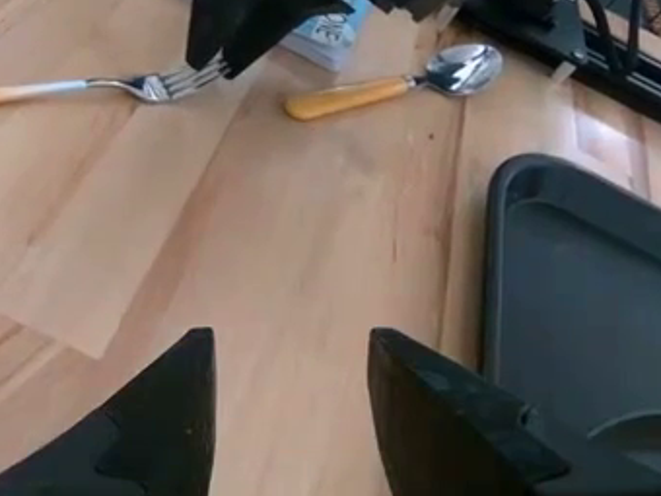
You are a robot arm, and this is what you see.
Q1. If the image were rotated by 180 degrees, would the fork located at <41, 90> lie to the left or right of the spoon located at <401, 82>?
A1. right

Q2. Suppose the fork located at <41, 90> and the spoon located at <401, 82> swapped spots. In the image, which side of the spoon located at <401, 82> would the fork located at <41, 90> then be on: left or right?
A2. right

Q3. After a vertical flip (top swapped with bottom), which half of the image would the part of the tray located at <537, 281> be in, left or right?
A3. right

